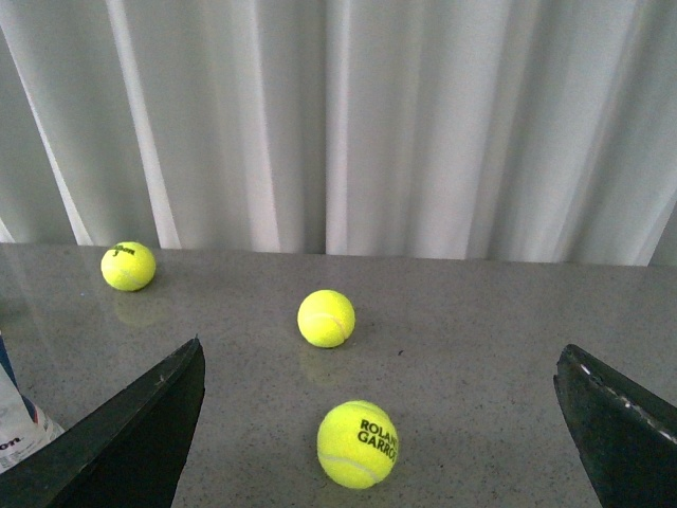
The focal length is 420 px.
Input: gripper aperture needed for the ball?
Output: I'd estimate 0.066 m.
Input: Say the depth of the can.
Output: 0.296 m from the camera.
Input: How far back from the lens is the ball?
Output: Somewhere near 0.328 m.
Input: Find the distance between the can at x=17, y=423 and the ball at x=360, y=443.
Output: Around 0.248 m.
